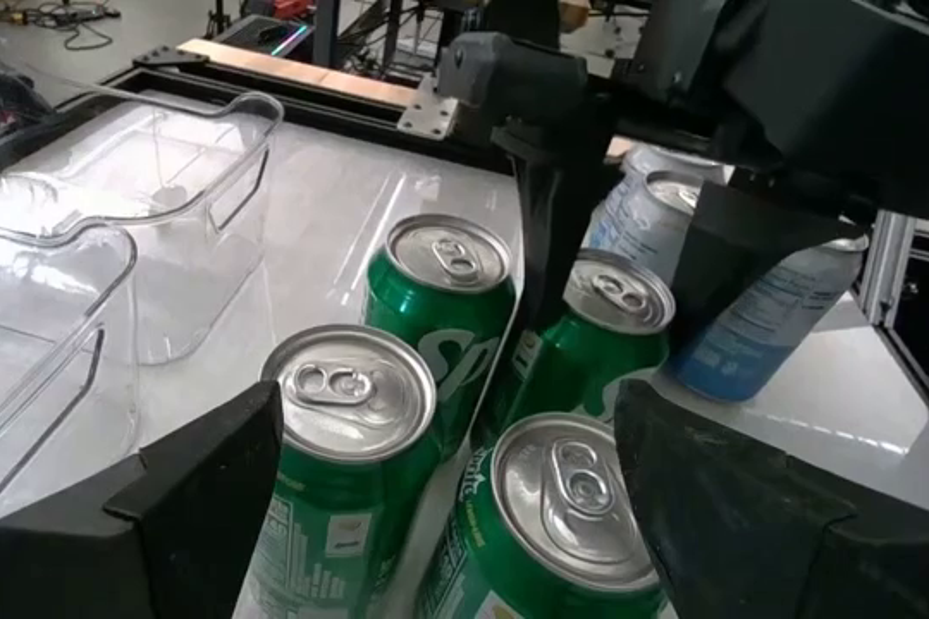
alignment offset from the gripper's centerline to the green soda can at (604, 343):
right: 7.0 centimetres, down: 3.0 centimetres
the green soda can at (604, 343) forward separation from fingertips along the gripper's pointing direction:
10.5 centimetres
